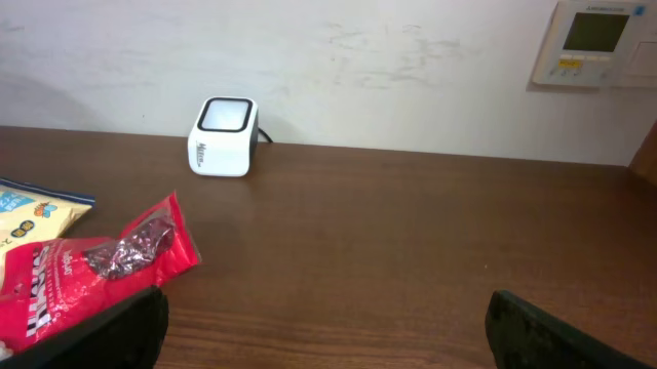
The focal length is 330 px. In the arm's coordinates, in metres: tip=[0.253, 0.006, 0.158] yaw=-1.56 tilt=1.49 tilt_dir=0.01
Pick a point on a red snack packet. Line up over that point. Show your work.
Red snack packet: pixel (72, 276)
Spot straight below the gripper: below the picture
Gap right in the picture: about -0.202 m
Gap up in the picture: about 0.131 m
Picture right, in the arm's axes = (cos(yaw), sin(yaw)) = (cos(-1.56), sin(-1.56)) = (0.011, -1.000)
Picture up, in the arm's axes = (-sin(yaw), cos(yaw)) = (1.000, 0.011)
Move = gap right * picture right + gap up * picture up = -0.202 * (0.011, -1.000) + 0.131 * (1.000, 0.011) = (0.129, 0.203) m
Goal = tip + move = (0.253, 0.006) + (0.129, 0.203) = (0.382, 0.209) m
Length of the move = sqrt(0.129^2 + 0.203^2) = 0.241 m
Lined up before the move (within 0.02 m)? 0.241 >= 0.02, so no
